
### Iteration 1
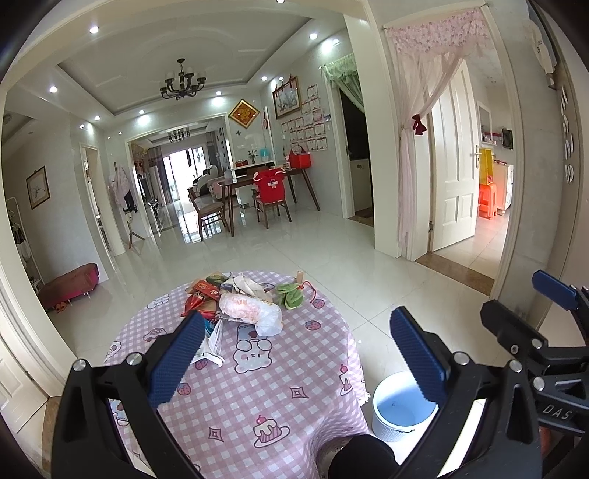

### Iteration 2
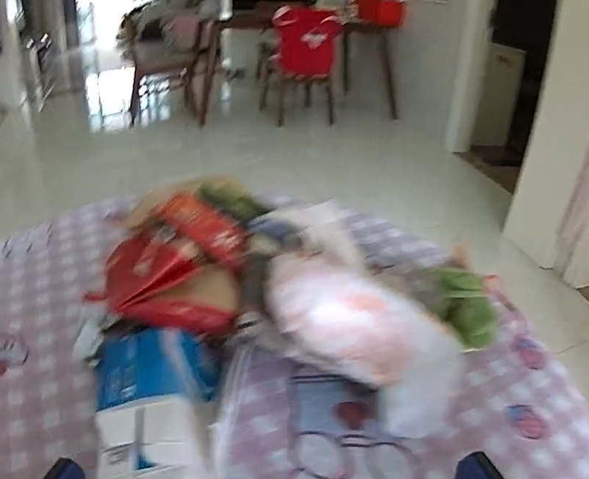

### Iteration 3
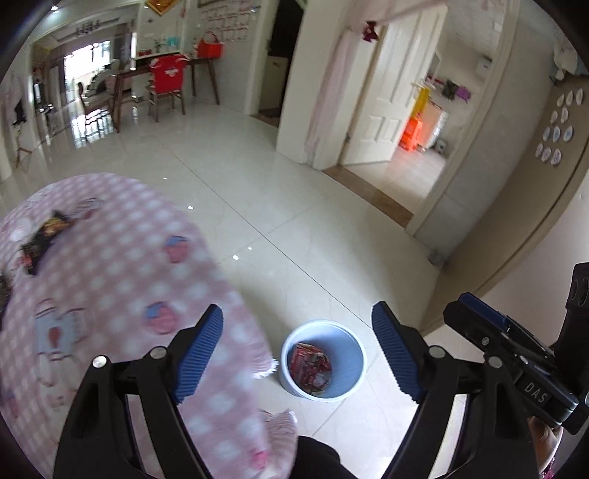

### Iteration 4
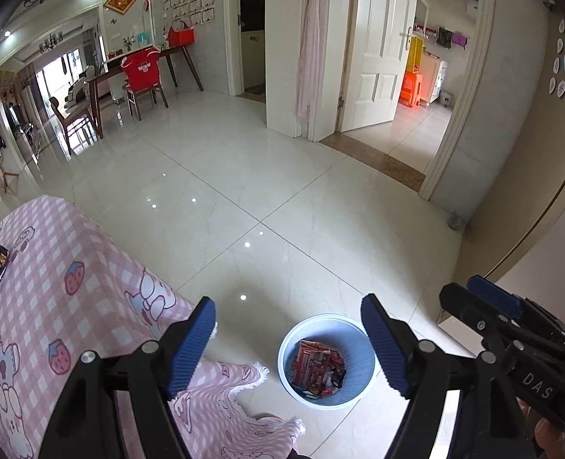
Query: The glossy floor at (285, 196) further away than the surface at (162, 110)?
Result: No.
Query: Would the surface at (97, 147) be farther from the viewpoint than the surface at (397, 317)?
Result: Yes.
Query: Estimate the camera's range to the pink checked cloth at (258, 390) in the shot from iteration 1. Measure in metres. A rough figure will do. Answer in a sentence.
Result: I'd estimate 0.3 meters.
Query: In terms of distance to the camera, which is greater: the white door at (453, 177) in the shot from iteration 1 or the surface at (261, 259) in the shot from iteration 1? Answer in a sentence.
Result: The surface at (261, 259) in the shot from iteration 1 sits farther back.
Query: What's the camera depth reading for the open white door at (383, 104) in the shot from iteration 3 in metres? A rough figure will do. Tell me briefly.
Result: Estimated at 1.5 meters.
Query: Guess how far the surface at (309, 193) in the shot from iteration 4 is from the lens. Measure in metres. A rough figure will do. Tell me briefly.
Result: 1.2 meters or so.
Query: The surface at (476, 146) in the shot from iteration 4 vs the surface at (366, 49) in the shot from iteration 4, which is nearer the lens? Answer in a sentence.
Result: It's the surface at (476, 146) in the shot from iteration 4.
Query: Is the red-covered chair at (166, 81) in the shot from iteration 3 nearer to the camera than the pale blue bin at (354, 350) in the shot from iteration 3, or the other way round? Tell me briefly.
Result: The pale blue bin, it seems.
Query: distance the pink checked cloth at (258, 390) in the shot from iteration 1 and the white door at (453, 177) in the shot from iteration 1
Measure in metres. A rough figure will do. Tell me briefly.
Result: About 2.2 meters, straight-line.
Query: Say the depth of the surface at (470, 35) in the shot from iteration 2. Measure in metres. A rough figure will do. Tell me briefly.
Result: Approximately 2.4 meters.
